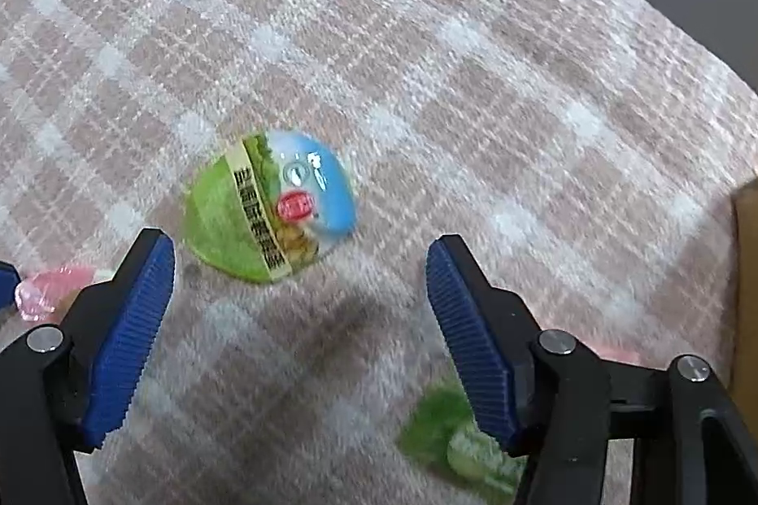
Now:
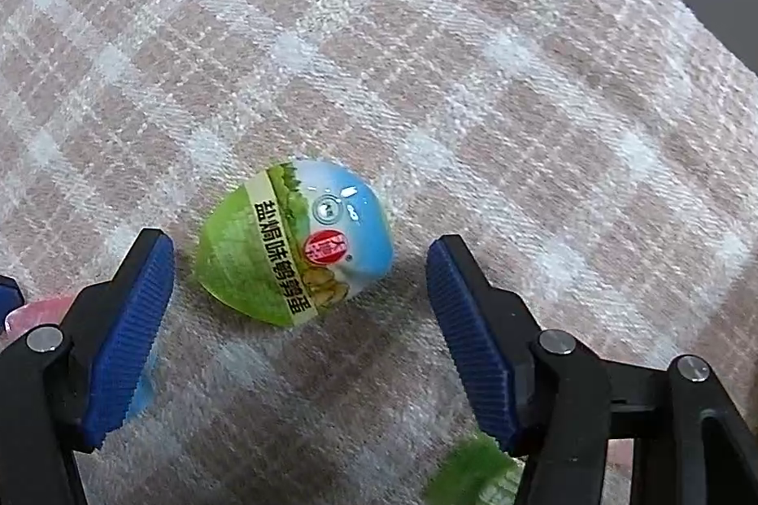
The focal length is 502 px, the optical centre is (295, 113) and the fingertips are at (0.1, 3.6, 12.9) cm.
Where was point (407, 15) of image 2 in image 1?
[368, 7]
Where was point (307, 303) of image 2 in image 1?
[282, 259]
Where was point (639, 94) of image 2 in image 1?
[583, 67]
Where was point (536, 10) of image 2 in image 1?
out of view
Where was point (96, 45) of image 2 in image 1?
[95, 44]
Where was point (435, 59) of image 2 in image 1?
[393, 44]
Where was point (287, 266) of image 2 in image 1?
[263, 225]
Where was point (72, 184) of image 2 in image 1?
[75, 167]
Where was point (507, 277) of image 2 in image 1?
[464, 234]
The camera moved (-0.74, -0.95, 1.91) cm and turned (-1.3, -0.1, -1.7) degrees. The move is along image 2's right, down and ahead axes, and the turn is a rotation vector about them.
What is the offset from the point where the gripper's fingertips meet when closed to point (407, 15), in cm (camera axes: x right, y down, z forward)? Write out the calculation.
In image 1: (368, 7)
Lens distortion: small
With the camera's turn undone = (368, 7) rotated by (1.3, 0.1, 1.7) degrees = (373, -3)
Disparity in x = 373 − 407 = -34 px
Pixels from centre = 373 − 295 = 78 px
Depth = (focal length × move right − pixels from centre × move ahead) / disparity = (502 × (-0.74) − 78 × 1.91) / (-34) = (-371.48 − 148.98) / (-34) = -520.46 / (-34) = 15.3 cm
Right of the camera = (x − centre x) × depth / focal length = (407 − 295) × 15.3 / 502 = 3.4 cm
Down from the camera = (y − centre y) × depth / focal length = (15 − 113) × 15.3 / 502 = -3.0 cm
Offset = (right, down, depth) − fingertips = (3.4, -3.0, 15.3) − (0.1, 3.6, 12.9) = (3.3, -6.6, 2.4) cm
If I closed now, would that point be between the fingertips? no
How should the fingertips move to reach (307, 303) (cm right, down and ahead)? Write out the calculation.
In image 1: (282, 259)
Lens distortion: too large to triangulate
Estimated depth ≈ 11.6 cm
Right of the camera ≈ 0.3 cm
Down from the camera ≈ 4.6 cm
Offset = (right, down, depth) − fingertips = (0.3, 4.6, 11.6) − (0.1, 3.6, 12.9) = (0.2, 1.0, -1.3) cm
If I closed now, would that point be between the fingertips? yes
